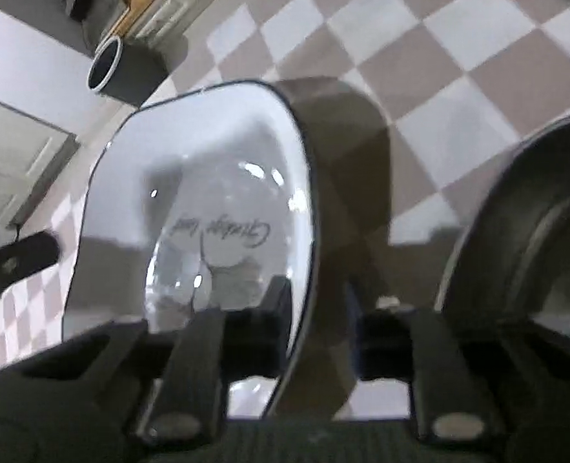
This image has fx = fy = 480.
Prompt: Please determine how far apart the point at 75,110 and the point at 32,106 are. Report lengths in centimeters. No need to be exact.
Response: Straight line: 22 cm.

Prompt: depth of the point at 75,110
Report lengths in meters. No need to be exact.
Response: Looks like 2.10 m.

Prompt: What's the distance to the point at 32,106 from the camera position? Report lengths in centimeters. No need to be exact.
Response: The camera is 199 cm from the point at 32,106.

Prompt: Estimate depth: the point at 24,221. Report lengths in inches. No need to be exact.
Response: It's about 104 in away.

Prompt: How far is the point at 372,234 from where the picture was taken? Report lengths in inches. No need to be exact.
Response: Looks like 9 in.

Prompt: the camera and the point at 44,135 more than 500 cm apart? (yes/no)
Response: No

